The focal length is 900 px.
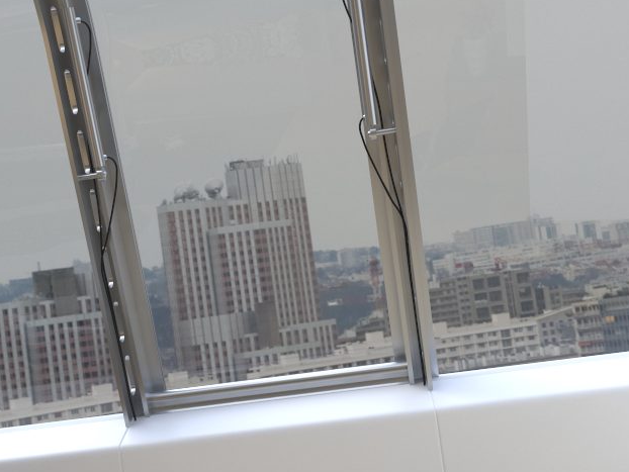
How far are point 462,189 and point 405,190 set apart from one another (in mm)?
449

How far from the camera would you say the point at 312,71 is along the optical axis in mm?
4431

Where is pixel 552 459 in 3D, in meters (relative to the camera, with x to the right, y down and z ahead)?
(1.10, 1.04, 4.18)

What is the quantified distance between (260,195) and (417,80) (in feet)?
3.15

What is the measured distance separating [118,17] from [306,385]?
207 cm

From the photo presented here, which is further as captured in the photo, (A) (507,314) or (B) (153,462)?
(A) (507,314)

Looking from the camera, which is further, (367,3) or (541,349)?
(541,349)

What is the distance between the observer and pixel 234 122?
449 centimetres

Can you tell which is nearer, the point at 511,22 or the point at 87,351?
the point at 511,22

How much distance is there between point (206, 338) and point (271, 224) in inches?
28.0

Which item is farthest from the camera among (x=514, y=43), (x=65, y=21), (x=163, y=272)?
(x=163, y=272)

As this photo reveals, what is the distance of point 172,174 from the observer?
14.9 ft

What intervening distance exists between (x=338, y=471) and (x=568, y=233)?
1655mm

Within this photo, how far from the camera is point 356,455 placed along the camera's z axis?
4236mm

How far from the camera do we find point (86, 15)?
14.3ft

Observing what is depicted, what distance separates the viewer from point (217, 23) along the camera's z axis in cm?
439

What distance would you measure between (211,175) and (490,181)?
1400 mm

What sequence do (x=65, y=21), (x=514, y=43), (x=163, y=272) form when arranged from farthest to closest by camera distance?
(x=163, y=272), (x=514, y=43), (x=65, y=21)

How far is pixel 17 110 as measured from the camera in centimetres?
450

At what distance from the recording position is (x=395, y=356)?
4697 mm

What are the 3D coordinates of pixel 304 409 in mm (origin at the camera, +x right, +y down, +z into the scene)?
(-48, 863, 4420)

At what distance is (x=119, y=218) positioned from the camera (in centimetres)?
457

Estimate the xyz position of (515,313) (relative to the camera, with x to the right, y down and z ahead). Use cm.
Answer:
(103, 40, 467)
